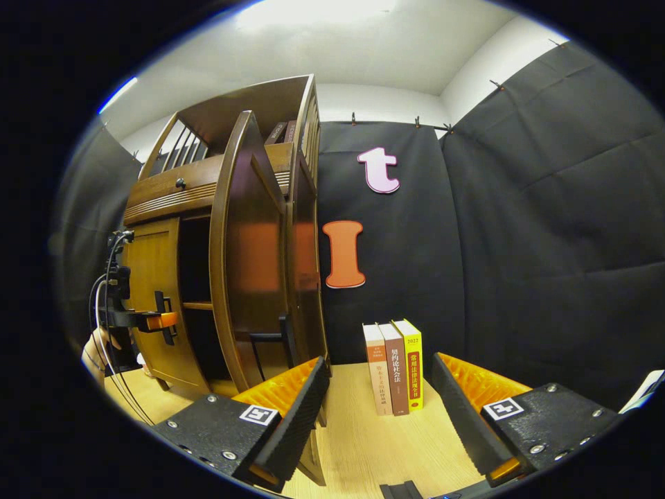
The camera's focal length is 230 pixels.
the spot at (473, 351) depth (from camera) (centimeters) = 81
Euclidean the spot at (521, 336)–the spot at (473, 351) (centimeters) = 32
farthest of the spot at (405, 383) and the spot at (332, 285) = spot at (332, 285)
the spot at (206, 143) camera distance (centimeters) = 91
the spot at (521, 336) camera distance (centimeters) = 56
the spot at (332, 285) to the spot at (405, 383) straight line (centimeters) = 60
